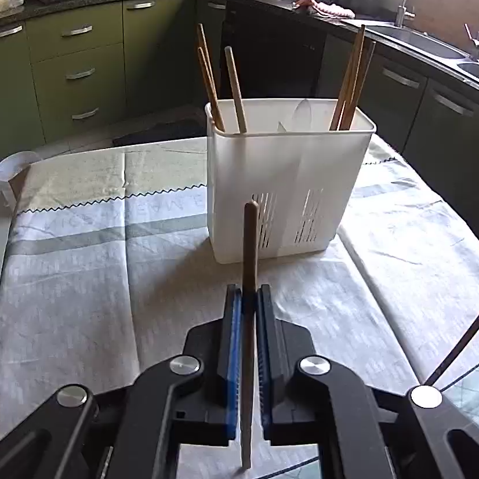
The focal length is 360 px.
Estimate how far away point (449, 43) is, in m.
1.161
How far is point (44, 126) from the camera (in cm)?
155.4
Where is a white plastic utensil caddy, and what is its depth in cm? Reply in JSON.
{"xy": [299, 176], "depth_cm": 30.8}
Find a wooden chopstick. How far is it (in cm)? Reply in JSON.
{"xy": [347, 110], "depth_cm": 32.5}
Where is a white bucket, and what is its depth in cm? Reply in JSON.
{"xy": [9, 167], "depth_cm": 132.9}
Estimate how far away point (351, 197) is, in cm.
47.8
